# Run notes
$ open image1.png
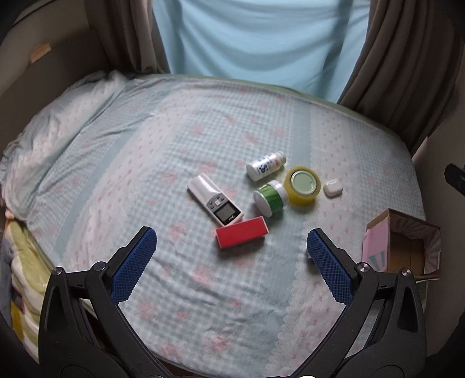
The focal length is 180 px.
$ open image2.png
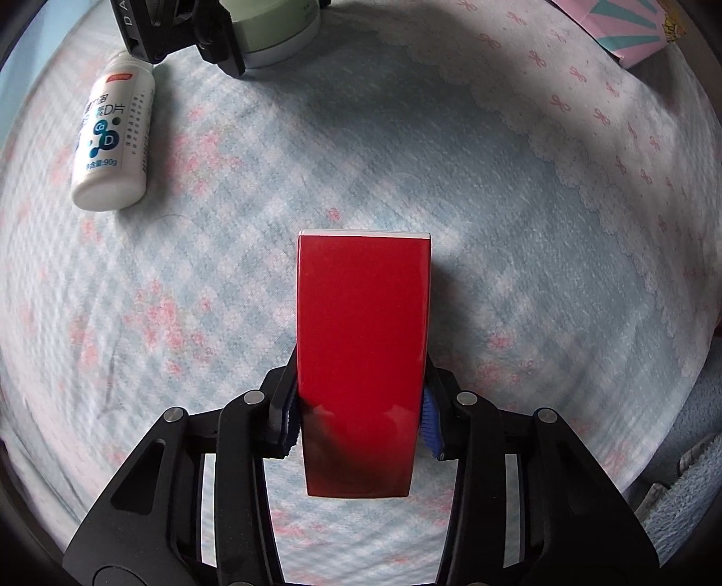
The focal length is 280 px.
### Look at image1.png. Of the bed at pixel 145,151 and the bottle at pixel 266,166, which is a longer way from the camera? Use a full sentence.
Out of the bed at pixel 145,151 and the bottle at pixel 266,166, the one further from the camera is the bed.

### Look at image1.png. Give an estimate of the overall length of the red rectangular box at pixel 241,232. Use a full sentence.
The overall length of the red rectangular box at pixel 241,232 works out to 0.108 meters.

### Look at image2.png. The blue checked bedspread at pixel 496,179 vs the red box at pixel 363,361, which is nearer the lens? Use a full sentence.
The blue checked bedspread at pixel 496,179 and the red box at pixel 363,361 differ in depth, and the closer of them is the red box.

